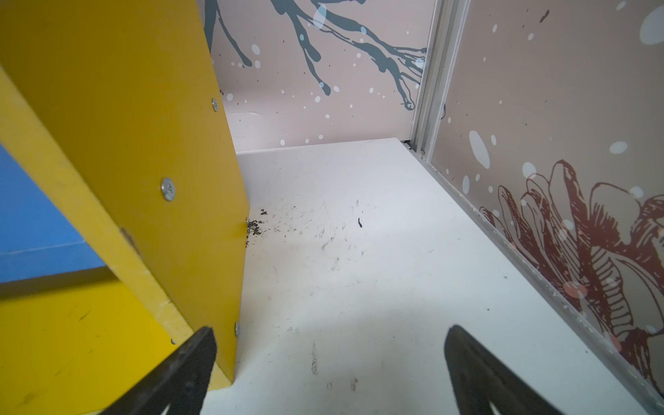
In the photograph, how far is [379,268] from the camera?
24.7cm

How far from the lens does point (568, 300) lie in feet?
0.85

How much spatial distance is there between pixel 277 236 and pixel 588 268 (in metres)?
0.33

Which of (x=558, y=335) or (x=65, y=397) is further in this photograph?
(x=558, y=335)

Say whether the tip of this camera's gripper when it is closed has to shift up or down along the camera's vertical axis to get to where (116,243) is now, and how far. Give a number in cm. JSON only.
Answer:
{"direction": "up", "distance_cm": 3.7}

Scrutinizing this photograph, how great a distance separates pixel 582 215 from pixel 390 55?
0.35m

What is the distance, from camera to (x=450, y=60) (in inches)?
15.71

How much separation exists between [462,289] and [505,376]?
18.2 centimetres

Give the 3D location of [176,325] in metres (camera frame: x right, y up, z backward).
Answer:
(-0.077, -0.057, -0.116)

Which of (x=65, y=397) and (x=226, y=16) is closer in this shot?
(x=65, y=397)

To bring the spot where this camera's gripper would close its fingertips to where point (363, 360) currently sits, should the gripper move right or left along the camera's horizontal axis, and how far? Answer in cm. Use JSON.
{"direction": "right", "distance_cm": 2.7}

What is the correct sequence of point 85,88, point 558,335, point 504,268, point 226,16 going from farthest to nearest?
point 226,16, point 504,268, point 558,335, point 85,88

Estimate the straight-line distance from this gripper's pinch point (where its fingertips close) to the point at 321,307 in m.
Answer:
0.13

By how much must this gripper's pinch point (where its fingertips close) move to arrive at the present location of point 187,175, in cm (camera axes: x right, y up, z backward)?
(-8.5, 6.6, -4.6)

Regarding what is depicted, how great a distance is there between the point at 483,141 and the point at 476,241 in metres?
0.16

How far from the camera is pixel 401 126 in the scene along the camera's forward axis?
1.636 ft

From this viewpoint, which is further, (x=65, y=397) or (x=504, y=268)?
(x=504, y=268)

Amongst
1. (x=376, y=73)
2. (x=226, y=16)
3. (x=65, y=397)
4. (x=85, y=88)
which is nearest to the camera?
(x=85, y=88)

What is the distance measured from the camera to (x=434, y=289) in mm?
228

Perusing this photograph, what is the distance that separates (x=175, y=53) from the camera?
146 millimetres

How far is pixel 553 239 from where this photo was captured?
268 millimetres

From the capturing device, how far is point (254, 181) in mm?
377

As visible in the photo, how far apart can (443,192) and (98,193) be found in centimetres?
36.6

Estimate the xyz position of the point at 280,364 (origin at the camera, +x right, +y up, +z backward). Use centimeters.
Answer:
(-3.8, -11.6, -18.0)

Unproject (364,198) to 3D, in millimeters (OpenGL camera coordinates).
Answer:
(49, 7, -340)

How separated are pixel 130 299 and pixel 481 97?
0.48 m

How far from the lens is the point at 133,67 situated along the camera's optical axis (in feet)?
0.33
